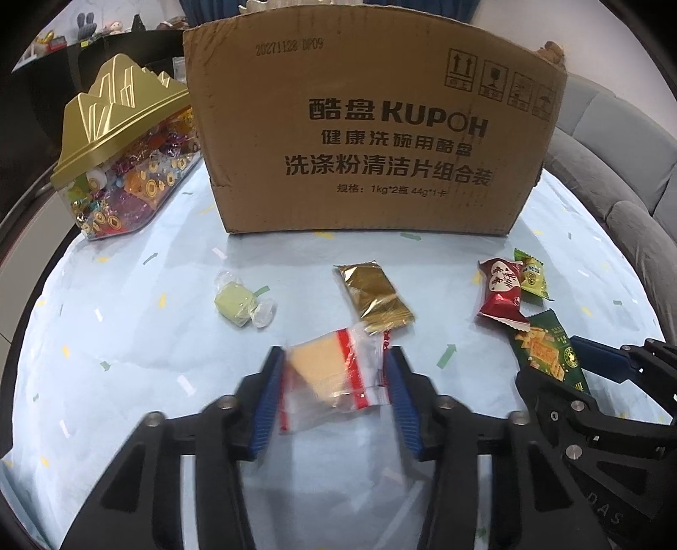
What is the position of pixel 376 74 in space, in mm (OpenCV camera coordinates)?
(20, -106, 96)

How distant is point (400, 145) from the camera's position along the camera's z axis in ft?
0.425

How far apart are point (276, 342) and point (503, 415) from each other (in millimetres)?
125

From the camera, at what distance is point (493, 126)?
112mm

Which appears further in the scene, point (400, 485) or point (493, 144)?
point (493, 144)

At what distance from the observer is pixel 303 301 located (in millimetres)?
147

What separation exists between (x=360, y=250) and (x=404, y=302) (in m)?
0.050

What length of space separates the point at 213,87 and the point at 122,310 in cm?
15.7

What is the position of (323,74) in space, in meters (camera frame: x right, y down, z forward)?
(-0.006, -0.105, 0.096)

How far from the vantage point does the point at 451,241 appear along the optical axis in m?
0.180

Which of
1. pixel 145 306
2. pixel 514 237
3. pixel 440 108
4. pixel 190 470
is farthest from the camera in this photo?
pixel 514 237

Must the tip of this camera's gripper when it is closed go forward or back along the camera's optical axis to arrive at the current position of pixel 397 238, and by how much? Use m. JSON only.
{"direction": "forward", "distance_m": 0.050}

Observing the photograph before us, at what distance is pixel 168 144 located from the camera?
0.696 feet

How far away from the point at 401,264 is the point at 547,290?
120 mm

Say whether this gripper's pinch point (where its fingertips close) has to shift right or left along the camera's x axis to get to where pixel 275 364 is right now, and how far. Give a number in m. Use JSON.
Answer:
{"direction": "left", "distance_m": 0.025}

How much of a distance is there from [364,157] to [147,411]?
0.614ft

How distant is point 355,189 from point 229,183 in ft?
0.262

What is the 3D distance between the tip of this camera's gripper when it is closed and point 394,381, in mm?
38

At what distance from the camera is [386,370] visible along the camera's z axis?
114mm

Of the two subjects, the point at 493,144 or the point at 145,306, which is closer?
the point at 493,144

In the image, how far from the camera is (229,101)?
10.3 cm

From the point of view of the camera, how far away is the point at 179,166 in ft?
0.796

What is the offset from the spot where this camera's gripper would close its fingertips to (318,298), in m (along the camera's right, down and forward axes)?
(-0.009, -0.029, 0.018)

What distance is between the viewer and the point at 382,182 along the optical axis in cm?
15.0

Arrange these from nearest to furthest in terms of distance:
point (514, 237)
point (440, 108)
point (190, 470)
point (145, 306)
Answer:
point (190, 470) → point (440, 108) → point (145, 306) → point (514, 237)

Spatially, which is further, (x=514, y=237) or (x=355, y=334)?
(x=514, y=237)

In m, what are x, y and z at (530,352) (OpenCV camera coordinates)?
(0.109, 0.036, 0.112)
